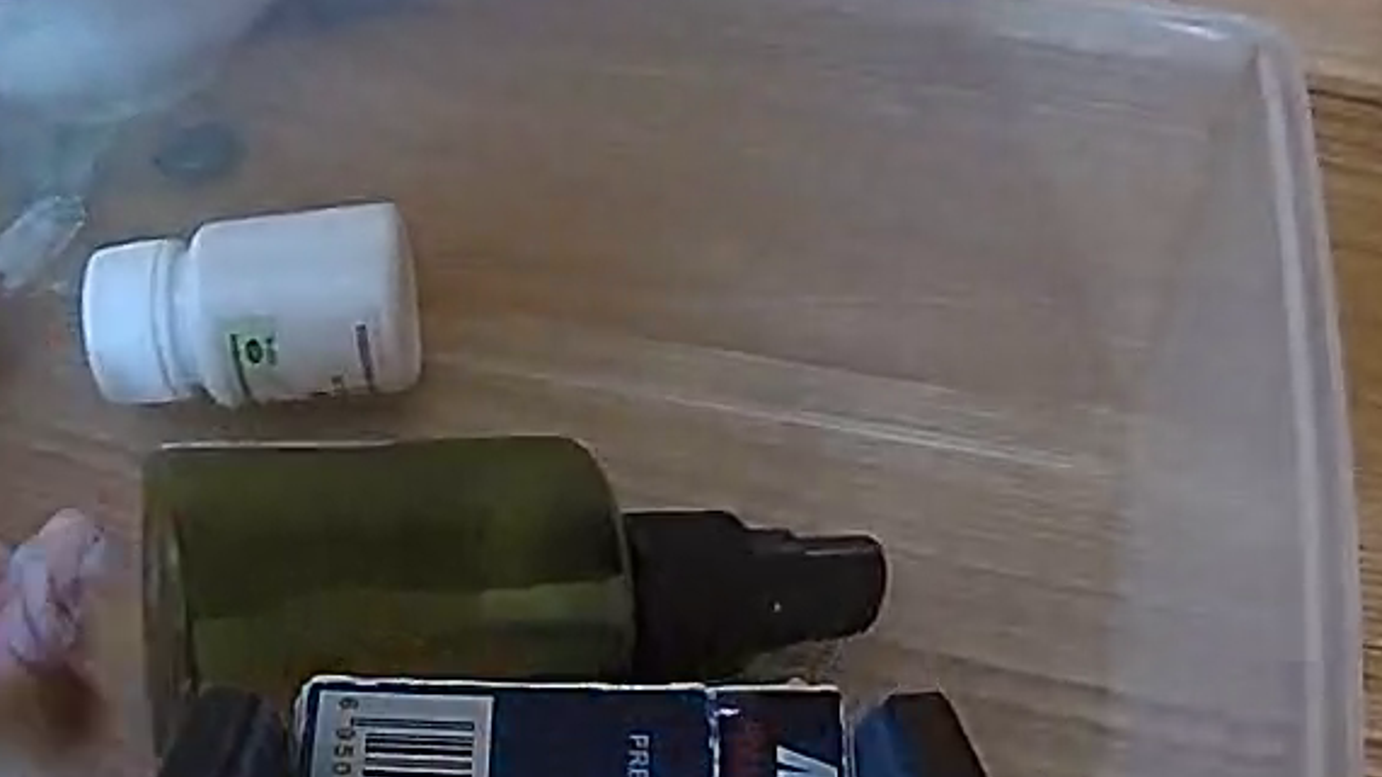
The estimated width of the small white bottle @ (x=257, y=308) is 1.1 inches.
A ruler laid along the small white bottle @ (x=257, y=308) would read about 2.0 inches.
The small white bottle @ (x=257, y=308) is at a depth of 8.6 inches.
